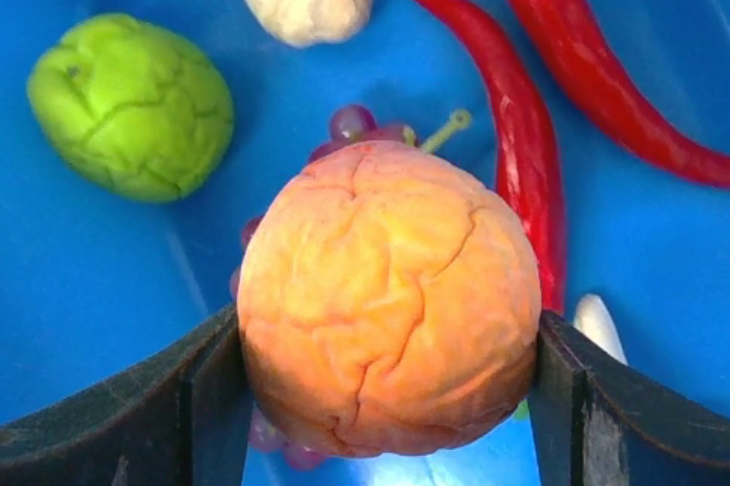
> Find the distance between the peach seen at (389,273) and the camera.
11.5 centimeters
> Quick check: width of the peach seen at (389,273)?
5.8 centimeters
